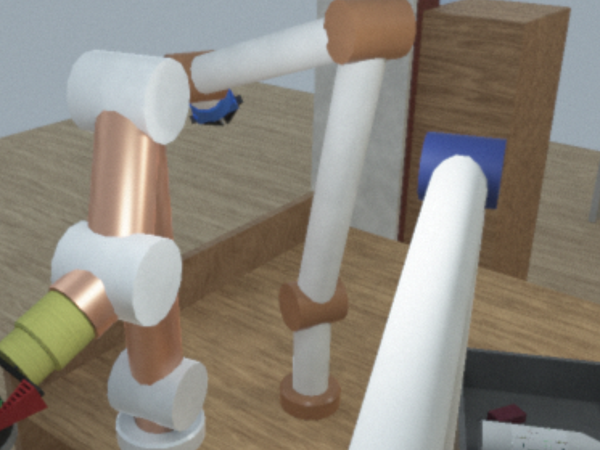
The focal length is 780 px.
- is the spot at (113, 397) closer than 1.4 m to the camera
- yes
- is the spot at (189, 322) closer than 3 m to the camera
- yes
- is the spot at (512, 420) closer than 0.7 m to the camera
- no
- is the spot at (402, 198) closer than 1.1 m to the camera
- no
